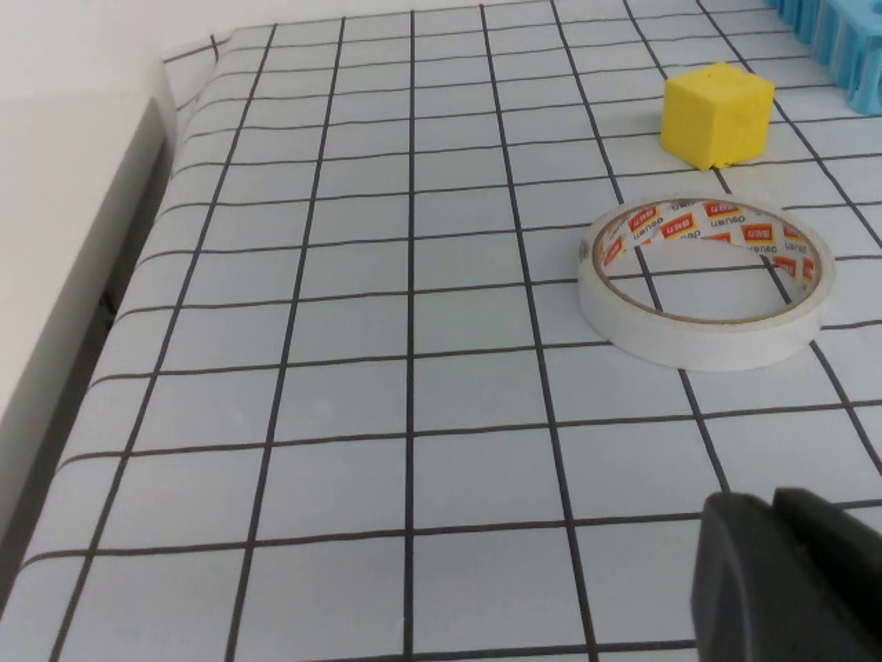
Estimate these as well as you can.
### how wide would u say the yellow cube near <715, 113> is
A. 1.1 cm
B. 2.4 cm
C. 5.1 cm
C.

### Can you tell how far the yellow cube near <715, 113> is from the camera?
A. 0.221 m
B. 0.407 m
B.

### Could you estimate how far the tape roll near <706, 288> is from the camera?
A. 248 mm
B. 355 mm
B.

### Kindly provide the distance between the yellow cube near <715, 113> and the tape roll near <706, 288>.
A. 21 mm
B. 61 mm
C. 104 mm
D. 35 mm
C.

